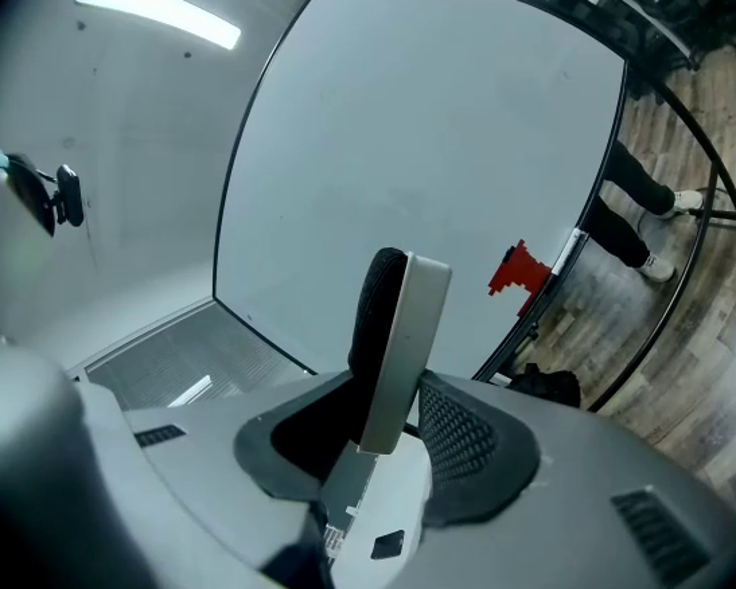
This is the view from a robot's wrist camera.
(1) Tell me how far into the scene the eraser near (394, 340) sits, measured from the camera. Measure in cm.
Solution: 9.6 cm
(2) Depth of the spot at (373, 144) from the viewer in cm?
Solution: 33.2 cm
